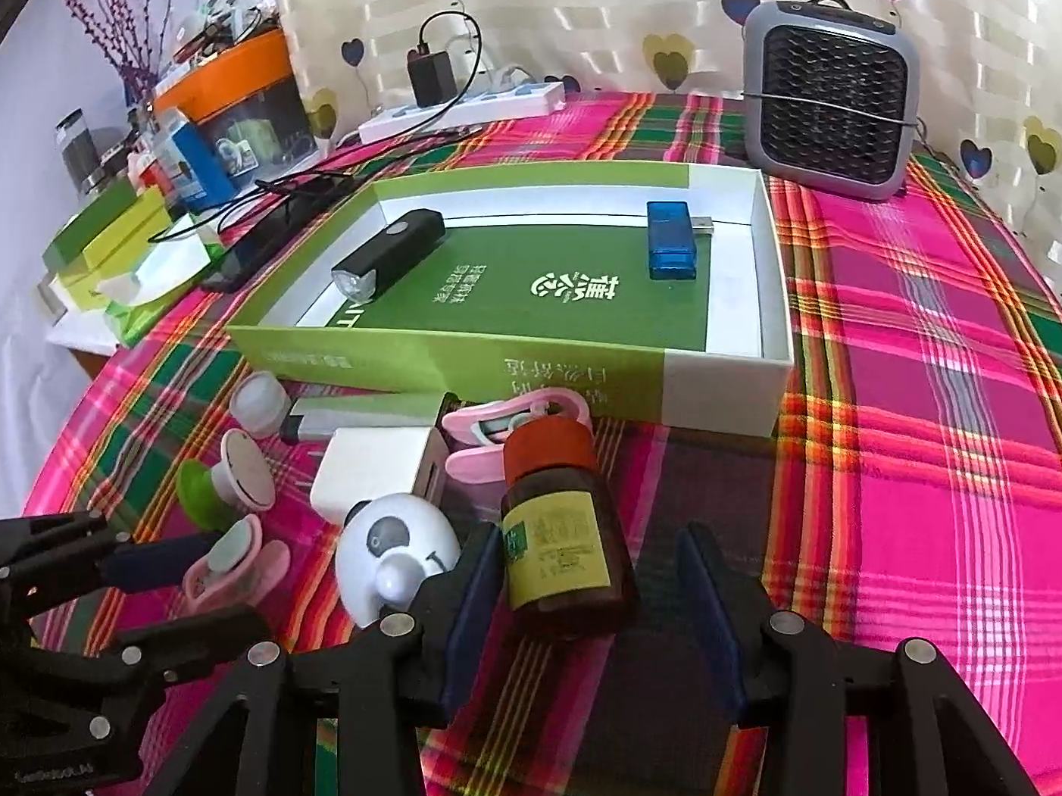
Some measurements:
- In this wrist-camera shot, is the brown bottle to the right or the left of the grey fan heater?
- left
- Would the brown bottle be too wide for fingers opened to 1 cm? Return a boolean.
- true
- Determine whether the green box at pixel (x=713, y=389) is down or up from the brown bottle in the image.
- up
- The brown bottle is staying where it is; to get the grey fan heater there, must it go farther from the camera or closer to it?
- closer
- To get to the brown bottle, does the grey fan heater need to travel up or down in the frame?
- down
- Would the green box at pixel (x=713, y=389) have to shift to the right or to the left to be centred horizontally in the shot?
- left
